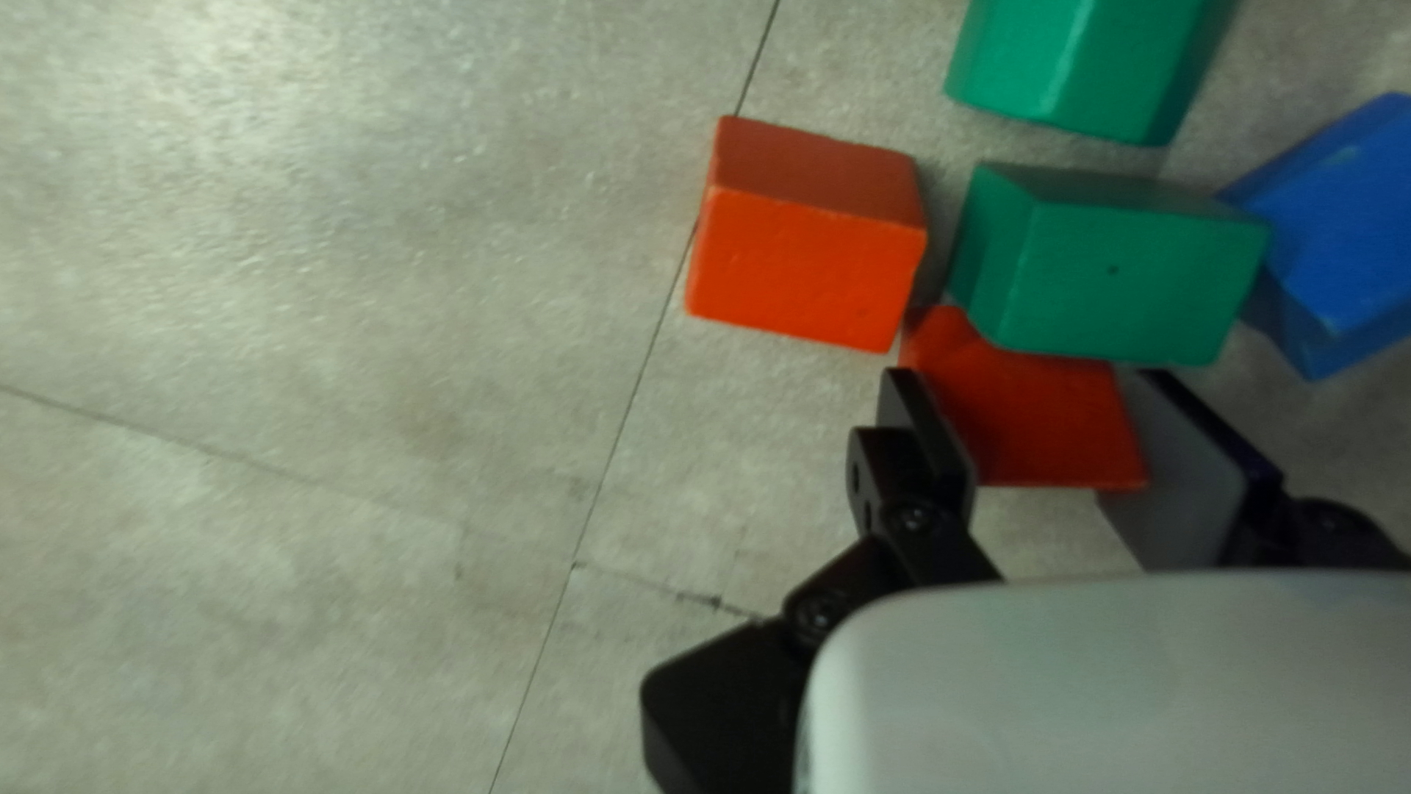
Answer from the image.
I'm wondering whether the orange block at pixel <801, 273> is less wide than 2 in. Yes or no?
Yes.
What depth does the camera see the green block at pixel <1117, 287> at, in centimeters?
13.3 cm.
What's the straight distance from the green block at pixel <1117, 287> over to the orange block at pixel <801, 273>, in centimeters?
5.3 cm.
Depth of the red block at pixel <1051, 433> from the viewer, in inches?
5.9 in.
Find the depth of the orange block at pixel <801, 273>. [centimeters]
14.0 cm.
